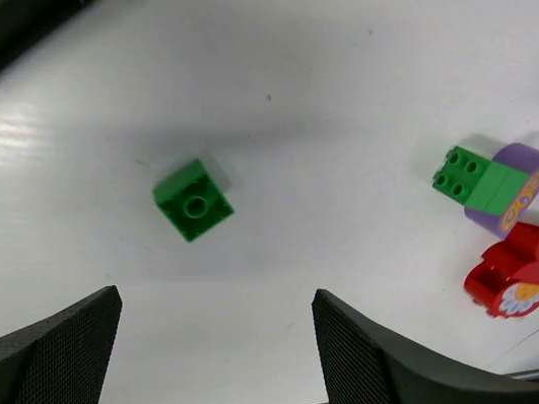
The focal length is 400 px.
**Which way, left or right, should the purple rounded brick near (537, 162) be pushed, as seen from the camera, to bring it to the middle of the picture?**
left

**If a robot used the green square plastic brick near (189, 198)'s position as its estimate of where the purple rounded brick near (537, 162) is, which way would that estimate be off in the image, right or left?**
left

